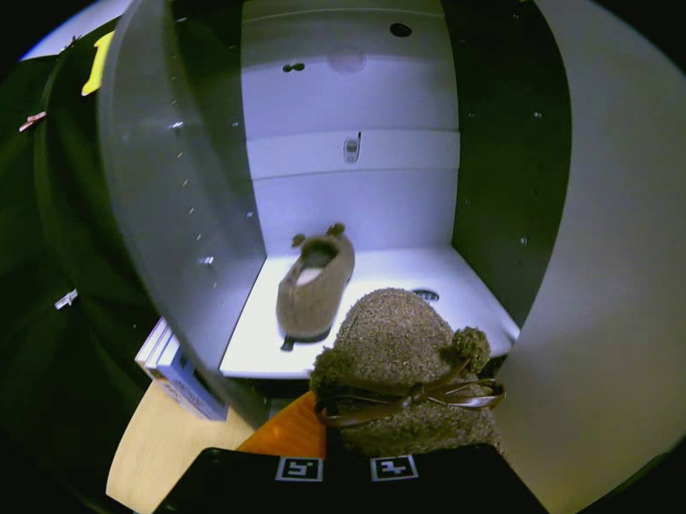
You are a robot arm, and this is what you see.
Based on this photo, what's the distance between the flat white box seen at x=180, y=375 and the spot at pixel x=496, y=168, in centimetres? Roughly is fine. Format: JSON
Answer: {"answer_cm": 56}
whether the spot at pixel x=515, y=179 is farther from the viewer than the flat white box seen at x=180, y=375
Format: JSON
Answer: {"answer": false}
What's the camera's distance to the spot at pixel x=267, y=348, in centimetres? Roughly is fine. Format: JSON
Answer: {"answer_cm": 29}
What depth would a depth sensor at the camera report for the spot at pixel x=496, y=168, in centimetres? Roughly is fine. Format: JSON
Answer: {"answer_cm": 30}
